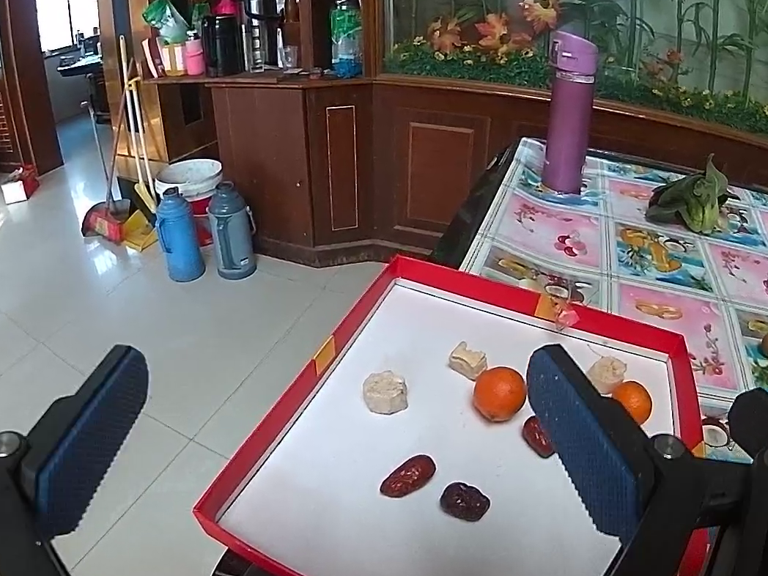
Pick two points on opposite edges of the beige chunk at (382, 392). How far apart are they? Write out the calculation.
Real span ≈ 2.7 cm
Opposite edges: (362, 394), (406, 391)
Apparent span = √((406 - 362)² + (394 - 391)²) = 44 px
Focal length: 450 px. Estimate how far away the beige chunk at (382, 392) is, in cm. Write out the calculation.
Distance from the camera = focal length × real span / apparent span = 450 × 2.7 / 44 = 27.6 cm
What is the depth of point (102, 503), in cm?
84.8
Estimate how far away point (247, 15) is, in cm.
168.0
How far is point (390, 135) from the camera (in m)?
1.576
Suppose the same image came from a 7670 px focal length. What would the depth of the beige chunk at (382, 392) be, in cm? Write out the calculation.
Distance from the camera = focal length × real span / apparent span = 7670 × 2.7 / 44 = 470.7 cm
